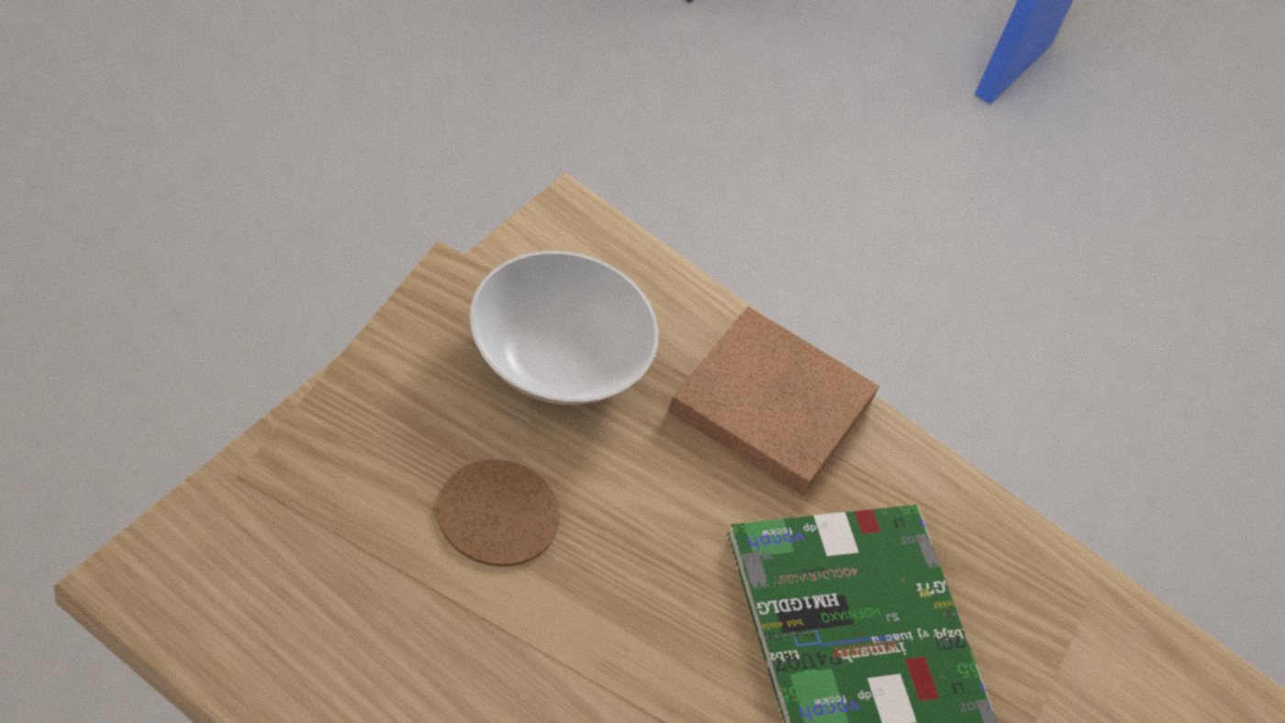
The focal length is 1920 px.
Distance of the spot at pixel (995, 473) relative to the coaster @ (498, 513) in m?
about 1.41 m
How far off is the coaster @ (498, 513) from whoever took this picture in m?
about 1.48 m
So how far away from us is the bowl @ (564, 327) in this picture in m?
about 1.61 m
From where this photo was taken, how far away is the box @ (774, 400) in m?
about 1.58 m
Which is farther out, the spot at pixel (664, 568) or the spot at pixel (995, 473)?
the spot at pixel (995, 473)
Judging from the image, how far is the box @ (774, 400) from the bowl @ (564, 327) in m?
about 0.19 m
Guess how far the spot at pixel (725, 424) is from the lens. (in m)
about 1.55 m
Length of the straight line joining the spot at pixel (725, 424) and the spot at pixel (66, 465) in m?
about 1.22 m
